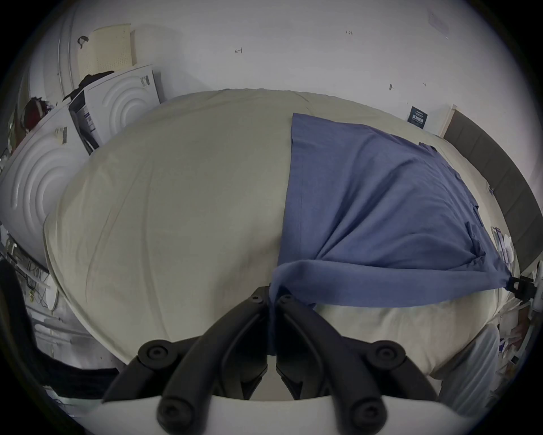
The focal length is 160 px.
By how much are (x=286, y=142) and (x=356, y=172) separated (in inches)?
5.81

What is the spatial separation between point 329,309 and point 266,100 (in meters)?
0.65

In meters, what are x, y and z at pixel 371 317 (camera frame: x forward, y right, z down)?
(0.129, 0.106, 0.106)

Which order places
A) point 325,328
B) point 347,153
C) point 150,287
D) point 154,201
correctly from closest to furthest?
point 325,328
point 150,287
point 154,201
point 347,153

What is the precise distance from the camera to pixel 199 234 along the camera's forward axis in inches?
6.93

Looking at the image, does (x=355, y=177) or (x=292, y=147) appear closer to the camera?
(x=355, y=177)

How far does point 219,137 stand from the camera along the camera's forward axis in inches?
12.09

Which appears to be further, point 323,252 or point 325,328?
point 323,252

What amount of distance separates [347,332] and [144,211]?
11.88 inches

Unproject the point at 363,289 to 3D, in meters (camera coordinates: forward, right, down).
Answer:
(0.128, 0.088, 0.069)

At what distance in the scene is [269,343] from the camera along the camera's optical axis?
0.284ft

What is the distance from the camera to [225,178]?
229 millimetres

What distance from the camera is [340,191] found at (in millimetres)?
200

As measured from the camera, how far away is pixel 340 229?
0.17 meters

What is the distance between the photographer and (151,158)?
273 millimetres

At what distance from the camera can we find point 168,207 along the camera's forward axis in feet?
0.65

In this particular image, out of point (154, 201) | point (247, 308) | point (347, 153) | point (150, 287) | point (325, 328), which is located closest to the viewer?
point (325, 328)

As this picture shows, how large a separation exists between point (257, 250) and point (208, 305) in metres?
0.08

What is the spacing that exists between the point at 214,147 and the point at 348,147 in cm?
25.7

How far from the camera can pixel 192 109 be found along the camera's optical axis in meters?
0.46

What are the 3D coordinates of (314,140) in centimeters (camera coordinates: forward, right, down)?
(27.9, 8.1, -14.8)

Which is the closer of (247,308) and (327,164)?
(247,308)

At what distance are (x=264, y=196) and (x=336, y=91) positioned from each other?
1032 mm
